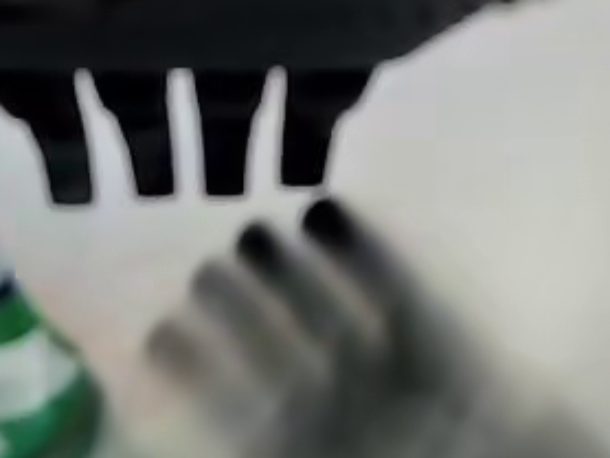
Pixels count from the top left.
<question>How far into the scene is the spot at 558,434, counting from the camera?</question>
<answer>Close to 13.4 centimeters.</answer>
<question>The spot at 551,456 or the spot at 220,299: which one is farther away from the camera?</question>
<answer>The more distant is the spot at 220,299.</answer>
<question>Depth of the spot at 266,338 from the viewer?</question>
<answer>Around 18.2 centimeters.</answer>
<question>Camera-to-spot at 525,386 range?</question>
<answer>It's 14.2 centimeters away.</answer>
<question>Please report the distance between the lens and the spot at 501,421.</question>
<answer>It's roughly 14.0 centimeters from the lens.</answer>
